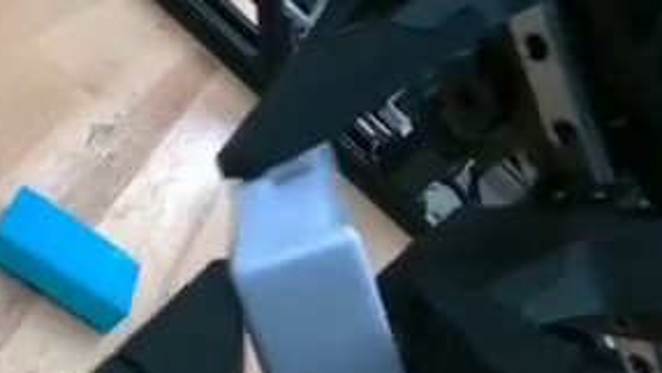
<question>Sanity check: how long is the blue block @ (45, 249) really (centimetres)?</question>
<answer>6.1 centimetres</answer>
<question>Checking: how far is the blue block @ (45, 249) from my camera right now (centimetres)?</question>
<answer>29.3 centimetres</answer>
<question>Could you tell me whether the blue block @ (45, 249) would fit into a gap 7 centimetres wide?</question>
<answer>Yes</answer>
